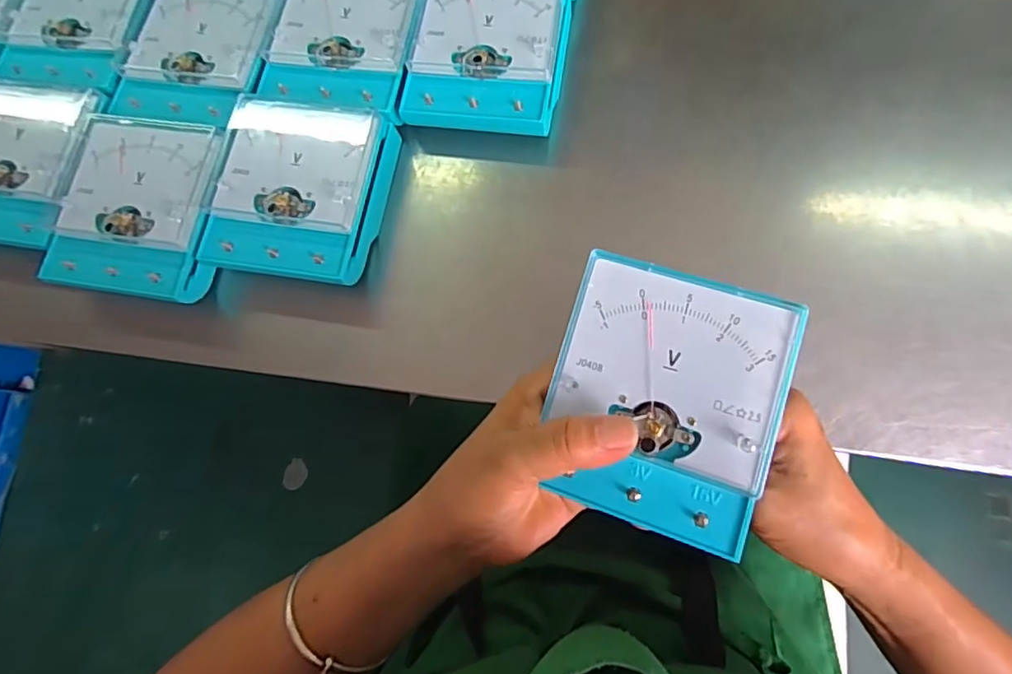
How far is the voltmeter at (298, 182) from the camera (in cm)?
35.8
